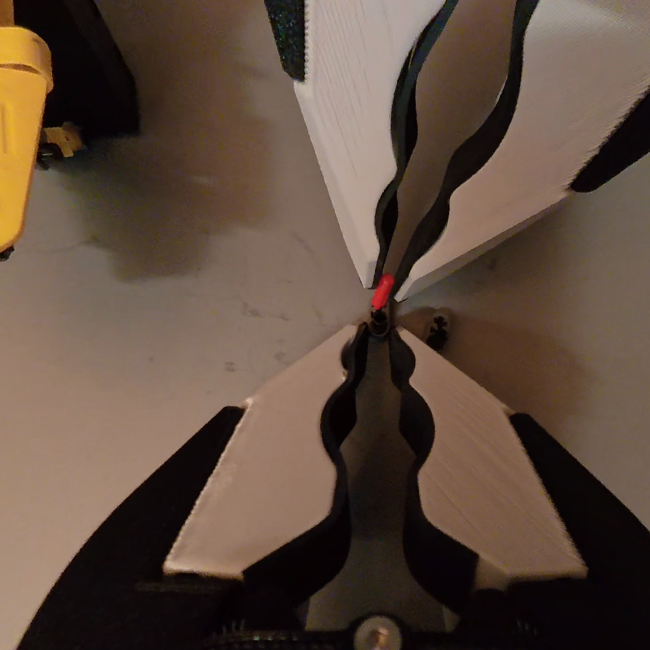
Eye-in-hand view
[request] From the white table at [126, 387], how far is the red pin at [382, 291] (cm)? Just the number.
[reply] 8.9
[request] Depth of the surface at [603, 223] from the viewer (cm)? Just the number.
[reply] 17.5
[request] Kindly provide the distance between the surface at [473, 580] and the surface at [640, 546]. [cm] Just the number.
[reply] 2.7
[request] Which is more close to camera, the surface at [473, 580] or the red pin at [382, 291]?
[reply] surface at [473, 580]
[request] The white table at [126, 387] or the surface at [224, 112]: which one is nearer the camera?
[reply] white table at [126, 387]
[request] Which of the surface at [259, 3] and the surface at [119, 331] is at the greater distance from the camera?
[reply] surface at [259, 3]
